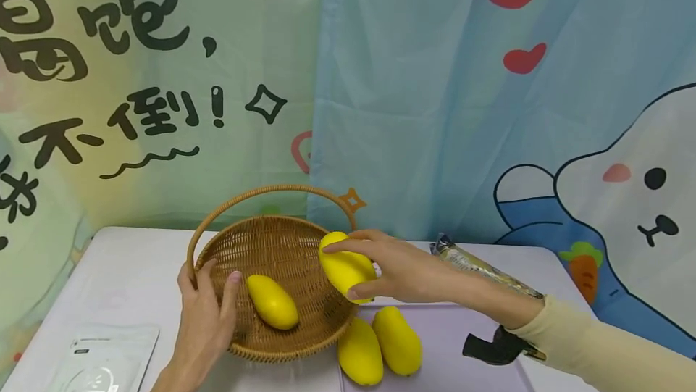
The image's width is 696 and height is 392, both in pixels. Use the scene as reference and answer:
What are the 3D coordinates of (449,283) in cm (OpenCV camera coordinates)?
(9.5, 9.3, 35.5)

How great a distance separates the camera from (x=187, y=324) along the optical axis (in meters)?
0.429

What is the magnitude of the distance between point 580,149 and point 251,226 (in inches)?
23.60

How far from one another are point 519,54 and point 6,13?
0.685 m

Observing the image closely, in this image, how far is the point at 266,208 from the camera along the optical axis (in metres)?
0.786

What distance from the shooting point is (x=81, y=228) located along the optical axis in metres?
0.629

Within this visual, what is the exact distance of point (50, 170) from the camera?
1.720ft

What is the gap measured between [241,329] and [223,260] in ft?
0.426

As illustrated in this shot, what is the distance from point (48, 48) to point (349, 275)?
1.681 ft

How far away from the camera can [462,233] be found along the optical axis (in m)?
0.865

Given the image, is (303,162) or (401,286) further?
(303,162)

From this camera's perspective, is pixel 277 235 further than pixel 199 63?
Yes

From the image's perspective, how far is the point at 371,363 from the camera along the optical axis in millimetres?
529

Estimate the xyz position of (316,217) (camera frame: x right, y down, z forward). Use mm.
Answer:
(-71, 55, 796)

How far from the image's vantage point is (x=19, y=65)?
42.5cm

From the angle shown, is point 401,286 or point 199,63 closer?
point 401,286

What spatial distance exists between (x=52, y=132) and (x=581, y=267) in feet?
3.378

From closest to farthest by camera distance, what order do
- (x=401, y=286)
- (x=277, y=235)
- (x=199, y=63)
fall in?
(x=401, y=286), (x=199, y=63), (x=277, y=235)

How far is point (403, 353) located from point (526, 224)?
0.438 meters

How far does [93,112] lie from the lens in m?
0.523

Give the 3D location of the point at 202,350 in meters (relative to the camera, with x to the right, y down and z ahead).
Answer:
(-0.176, 0.209, 0.410)

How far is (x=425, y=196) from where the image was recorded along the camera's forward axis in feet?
2.411

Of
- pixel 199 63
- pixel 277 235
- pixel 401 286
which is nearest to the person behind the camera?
pixel 401 286
